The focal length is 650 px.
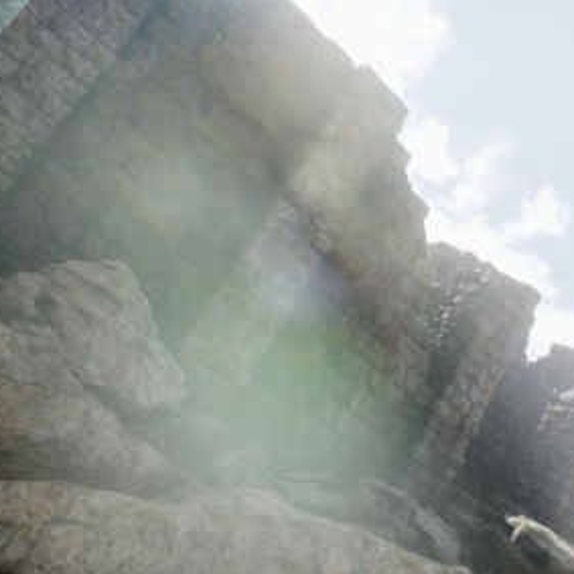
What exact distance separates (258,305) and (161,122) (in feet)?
11.0

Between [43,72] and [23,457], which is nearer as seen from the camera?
[23,457]

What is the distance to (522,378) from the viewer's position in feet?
73.1

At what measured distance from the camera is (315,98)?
1135cm

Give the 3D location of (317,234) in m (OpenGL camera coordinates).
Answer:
(0.54, 0.96, -11.27)

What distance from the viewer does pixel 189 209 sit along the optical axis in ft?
34.3

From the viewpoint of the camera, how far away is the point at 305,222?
11146 millimetres

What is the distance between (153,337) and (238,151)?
13.1 feet

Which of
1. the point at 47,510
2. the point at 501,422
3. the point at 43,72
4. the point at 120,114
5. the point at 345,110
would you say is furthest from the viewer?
the point at 501,422

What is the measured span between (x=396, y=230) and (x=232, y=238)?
3514mm

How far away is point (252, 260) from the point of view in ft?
35.2

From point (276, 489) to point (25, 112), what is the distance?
6.86 metres

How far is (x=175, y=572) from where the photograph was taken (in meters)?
6.37

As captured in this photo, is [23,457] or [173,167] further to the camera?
[173,167]

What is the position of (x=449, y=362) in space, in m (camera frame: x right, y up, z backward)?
(3.39, -1.50, -13.58)

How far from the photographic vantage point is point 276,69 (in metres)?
10.9

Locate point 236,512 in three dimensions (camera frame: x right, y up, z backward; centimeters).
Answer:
(-50, -224, -687)

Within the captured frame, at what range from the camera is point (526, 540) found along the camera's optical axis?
11.2 meters

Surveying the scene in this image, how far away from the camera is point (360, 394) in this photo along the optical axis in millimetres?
12577

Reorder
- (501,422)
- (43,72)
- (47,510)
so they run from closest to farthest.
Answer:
(47,510), (43,72), (501,422)

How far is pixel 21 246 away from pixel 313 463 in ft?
20.9

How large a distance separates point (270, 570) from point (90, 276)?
3.85 meters

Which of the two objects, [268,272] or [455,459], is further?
[455,459]
